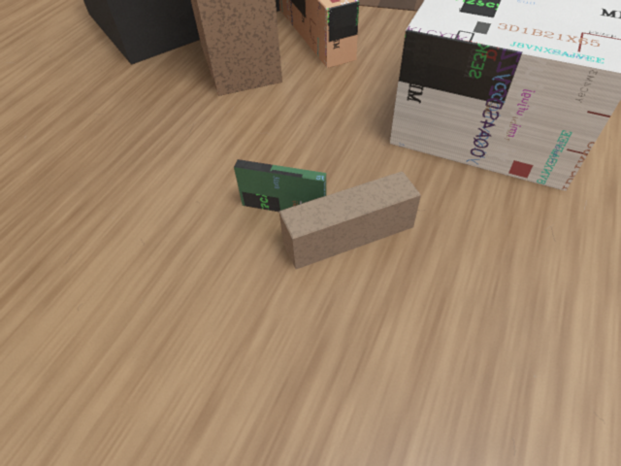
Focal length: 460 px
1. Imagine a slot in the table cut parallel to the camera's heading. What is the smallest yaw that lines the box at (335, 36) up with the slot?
21 degrees
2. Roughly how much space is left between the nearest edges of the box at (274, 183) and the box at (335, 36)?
17.4 centimetres
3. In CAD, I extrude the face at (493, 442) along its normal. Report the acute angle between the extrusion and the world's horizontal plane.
90 degrees
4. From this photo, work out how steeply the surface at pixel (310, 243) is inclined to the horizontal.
90 degrees
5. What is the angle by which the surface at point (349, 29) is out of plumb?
0 degrees
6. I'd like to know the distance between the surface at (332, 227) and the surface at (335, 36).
22.1 centimetres
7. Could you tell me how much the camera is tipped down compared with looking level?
52 degrees
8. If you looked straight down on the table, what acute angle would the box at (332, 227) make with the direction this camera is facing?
70 degrees
